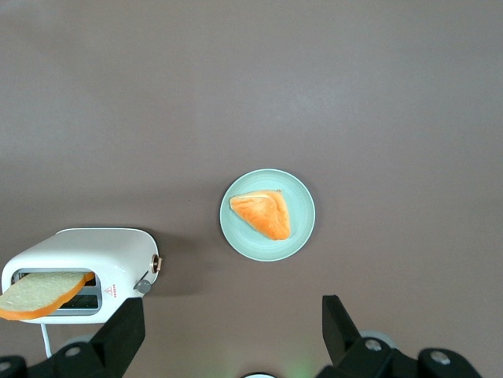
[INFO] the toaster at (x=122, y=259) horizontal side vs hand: left
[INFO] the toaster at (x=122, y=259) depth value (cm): 52.5
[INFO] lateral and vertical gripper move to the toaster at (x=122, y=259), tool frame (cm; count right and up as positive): (-22.2, -11.4)
